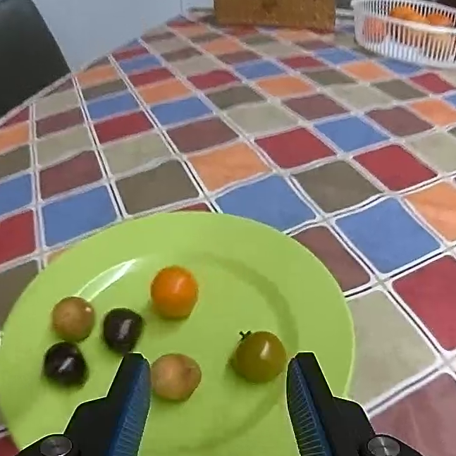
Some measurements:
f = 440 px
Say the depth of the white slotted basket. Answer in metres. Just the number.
0.639

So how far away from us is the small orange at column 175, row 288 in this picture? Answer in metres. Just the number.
0.266

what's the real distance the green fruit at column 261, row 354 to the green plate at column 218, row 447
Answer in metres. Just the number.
0.055

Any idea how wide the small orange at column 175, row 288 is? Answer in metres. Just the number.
0.030

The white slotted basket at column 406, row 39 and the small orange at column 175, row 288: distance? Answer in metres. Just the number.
0.638

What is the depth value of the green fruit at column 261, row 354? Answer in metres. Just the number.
0.231

